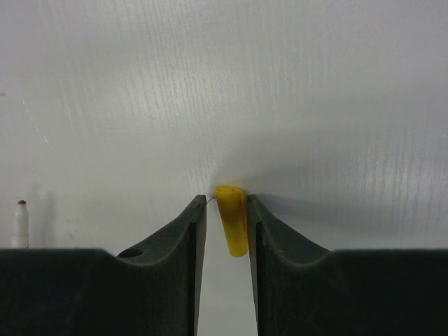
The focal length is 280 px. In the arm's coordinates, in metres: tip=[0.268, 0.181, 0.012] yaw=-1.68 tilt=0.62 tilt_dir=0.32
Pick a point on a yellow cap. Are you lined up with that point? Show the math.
Yellow cap: pixel (231, 224)
Going straight down, the gripper lands at: (226, 200)
Gap right in the picture ≈ 0.004 m
Gap up in the picture ≈ -0.011 m
Picture right, in the arm's axes = (cos(yaw), sin(yaw)) = (cos(-1.68), sin(-1.68)) = (-0.109, -0.994)
Picture up, in the arm's axes = (-sin(yaw), cos(yaw)) = (0.994, -0.109)
Move = gap right × picture right + gap up × picture up = 0.004 × (-0.109, -0.994) + (-0.011) × (0.994, -0.109) = (-0.011, -0.003) m
Target = tip + move = (0.268, 0.181) + (-0.011, -0.003) = (0.257, 0.178) m
Distance to move = √((-0.011)² + (-0.003)²) = 0.011 m
Lined up (within 0.02 m)? 0.011 < 0.02, so yes
